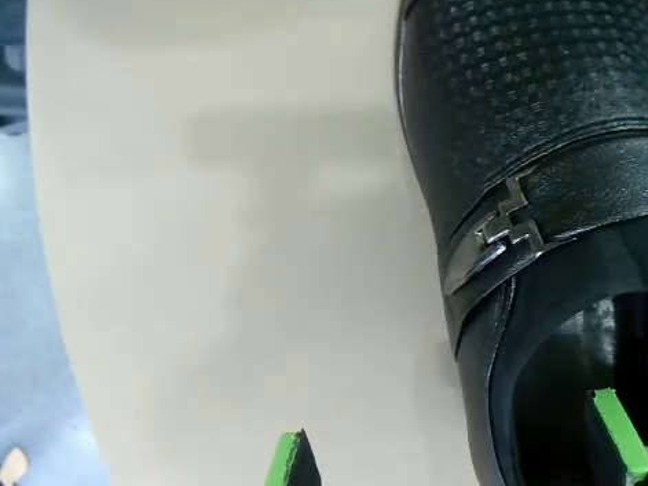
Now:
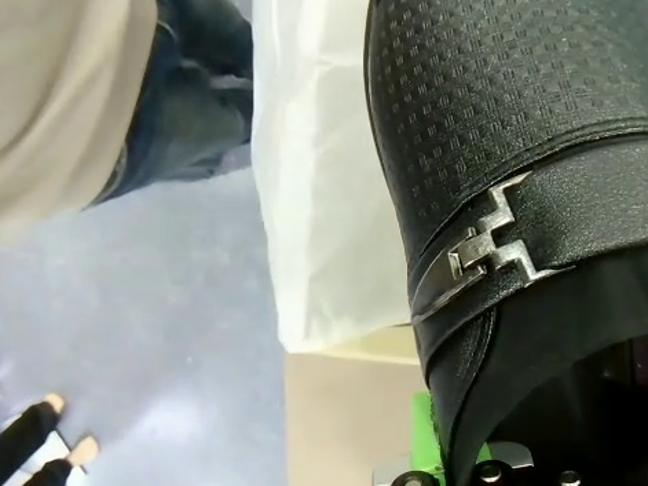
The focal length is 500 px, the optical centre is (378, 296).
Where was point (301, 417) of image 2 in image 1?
[55, 122]
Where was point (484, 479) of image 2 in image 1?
on the gripper
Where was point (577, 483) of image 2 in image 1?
on the gripper
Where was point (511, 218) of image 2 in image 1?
moved
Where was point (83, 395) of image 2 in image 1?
[0, 401]
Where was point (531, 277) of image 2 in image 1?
moved
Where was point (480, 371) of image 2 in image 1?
on the gripper
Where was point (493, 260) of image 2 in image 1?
moved
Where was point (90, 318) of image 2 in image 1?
out of view
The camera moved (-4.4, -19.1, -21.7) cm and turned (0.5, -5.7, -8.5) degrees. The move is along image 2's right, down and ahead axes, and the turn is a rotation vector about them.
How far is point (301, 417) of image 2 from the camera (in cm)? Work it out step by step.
Same point in image 1: (55, 122)
Lens distortion: too large to triangulate
Depth by eye ≈ 40.3 cm
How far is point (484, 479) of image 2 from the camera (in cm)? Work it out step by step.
Same point in image 1: it moves with the camera, so can't triangulate
Depth by eye ≈ 11.0 cm
